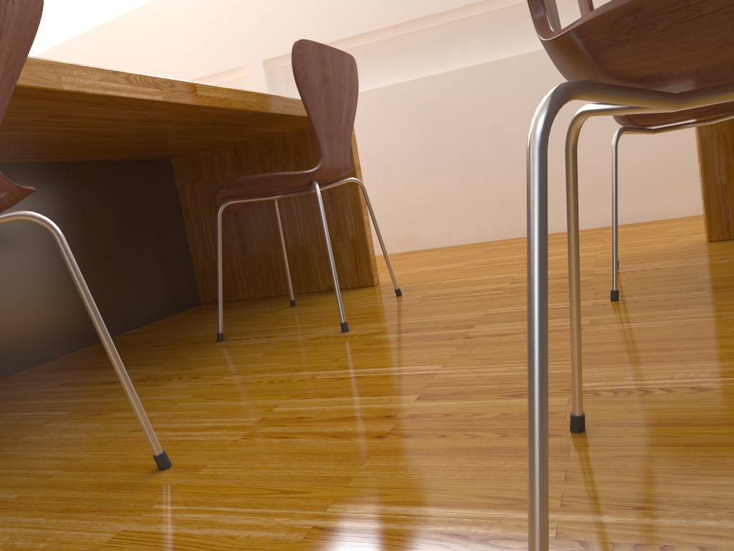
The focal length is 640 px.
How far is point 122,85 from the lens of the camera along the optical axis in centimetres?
115

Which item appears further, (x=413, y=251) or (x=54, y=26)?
(x=54, y=26)

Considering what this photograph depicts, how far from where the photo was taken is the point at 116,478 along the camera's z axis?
0.85 m

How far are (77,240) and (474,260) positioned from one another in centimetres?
137

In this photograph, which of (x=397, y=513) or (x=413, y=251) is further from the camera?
(x=413, y=251)

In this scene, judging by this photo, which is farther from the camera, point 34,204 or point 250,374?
point 34,204

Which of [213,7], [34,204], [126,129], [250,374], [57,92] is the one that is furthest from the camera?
[213,7]

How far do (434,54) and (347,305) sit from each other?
1.75 meters

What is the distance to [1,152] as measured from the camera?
1538 millimetres

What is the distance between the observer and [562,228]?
2.83 metres

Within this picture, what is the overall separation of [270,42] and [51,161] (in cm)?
162

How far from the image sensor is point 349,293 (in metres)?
2.09

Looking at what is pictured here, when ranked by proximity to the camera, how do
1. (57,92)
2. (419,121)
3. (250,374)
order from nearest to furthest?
1. (57,92)
2. (250,374)
3. (419,121)

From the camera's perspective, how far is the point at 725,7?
0.31 meters

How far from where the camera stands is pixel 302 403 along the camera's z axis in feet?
3.39

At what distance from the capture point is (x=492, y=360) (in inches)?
43.1

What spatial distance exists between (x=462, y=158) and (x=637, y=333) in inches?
76.0

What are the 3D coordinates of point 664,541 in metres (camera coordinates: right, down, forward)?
(0.24, 0.22, 0.52)

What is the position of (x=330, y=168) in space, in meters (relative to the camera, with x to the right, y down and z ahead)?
(-0.09, -0.27, 1.64)

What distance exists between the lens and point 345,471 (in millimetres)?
753

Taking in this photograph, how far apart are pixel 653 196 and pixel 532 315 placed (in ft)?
8.44

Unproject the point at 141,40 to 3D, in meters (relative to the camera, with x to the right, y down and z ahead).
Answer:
(-1.22, -1.27, 3.44)

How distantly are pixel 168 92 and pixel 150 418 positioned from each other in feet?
2.07
